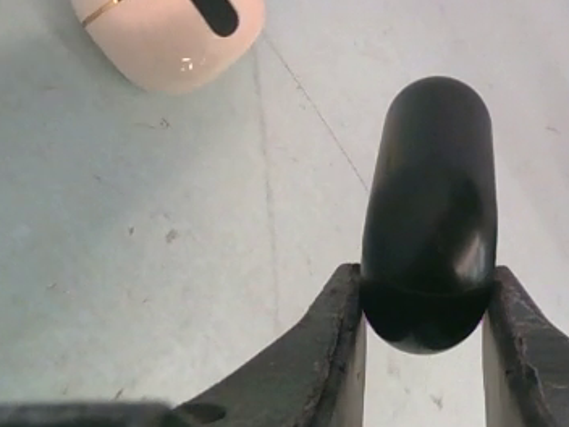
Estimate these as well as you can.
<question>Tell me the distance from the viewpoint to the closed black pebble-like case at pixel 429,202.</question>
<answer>12.2 centimeters.</answer>
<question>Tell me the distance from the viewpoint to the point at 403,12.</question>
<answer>29.4 centimeters.</answer>
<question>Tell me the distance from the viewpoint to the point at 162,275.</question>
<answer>20.0 centimeters.</answer>
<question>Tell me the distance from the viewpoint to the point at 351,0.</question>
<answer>27.6 centimeters.</answer>
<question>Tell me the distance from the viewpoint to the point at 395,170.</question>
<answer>13.0 centimeters.</answer>
